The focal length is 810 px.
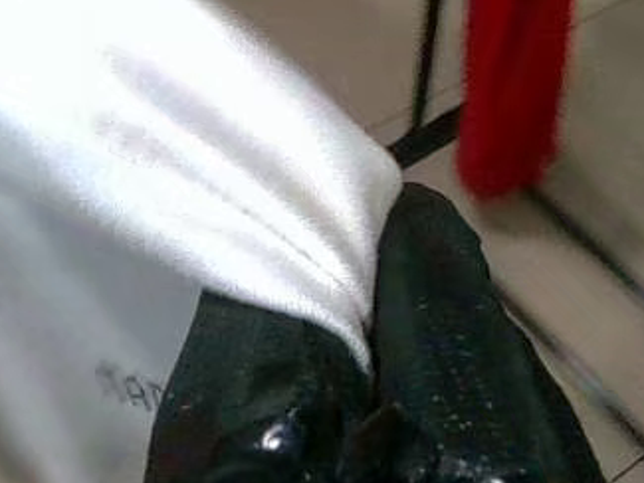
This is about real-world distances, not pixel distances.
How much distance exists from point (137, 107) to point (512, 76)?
750 millimetres

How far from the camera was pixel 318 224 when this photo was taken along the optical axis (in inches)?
2.83

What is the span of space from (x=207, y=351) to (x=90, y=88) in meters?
0.031

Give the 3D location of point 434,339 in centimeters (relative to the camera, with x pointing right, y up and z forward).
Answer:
(0.9, -0.8, 6.5)

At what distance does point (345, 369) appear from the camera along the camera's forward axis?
0.211ft

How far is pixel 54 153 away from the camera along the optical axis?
75 millimetres

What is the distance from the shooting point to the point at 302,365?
0.205 feet

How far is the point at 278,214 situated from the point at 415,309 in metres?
0.015

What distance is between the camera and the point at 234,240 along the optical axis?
0.070m

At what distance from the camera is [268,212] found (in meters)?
0.072

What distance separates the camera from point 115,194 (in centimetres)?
7.3

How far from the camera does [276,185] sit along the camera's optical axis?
74mm

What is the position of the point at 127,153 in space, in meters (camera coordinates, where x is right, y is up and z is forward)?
(-0.018, 0.008, 0.074)

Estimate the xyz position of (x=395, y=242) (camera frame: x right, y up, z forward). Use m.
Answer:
(0.007, 0.000, 0.072)

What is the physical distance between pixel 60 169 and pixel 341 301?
3.0 centimetres

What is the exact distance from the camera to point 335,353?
0.212 feet

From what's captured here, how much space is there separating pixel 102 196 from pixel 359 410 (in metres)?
0.031

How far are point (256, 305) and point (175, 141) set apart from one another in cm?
1.9
